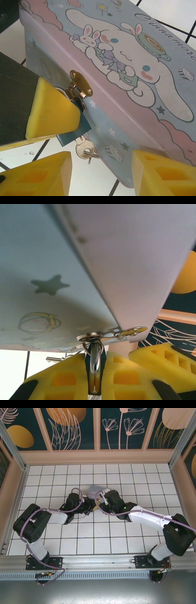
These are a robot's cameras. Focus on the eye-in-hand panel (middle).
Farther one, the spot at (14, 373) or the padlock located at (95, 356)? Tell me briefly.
The spot at (14, 373) is further away.
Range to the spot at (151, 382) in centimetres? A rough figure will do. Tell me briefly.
About 6 cm.
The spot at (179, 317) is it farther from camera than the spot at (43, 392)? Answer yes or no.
yes
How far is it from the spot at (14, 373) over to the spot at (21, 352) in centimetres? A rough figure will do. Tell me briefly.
Straight line: 2 cm.
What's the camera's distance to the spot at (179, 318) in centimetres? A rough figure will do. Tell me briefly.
It's about 64 cm away.
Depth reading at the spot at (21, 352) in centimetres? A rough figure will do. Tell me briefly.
Approximately 17 cm.
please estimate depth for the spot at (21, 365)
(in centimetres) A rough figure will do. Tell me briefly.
Somewhere near 17 cm.
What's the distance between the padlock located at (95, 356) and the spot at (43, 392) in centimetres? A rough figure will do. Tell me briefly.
Roughly 3 cm.
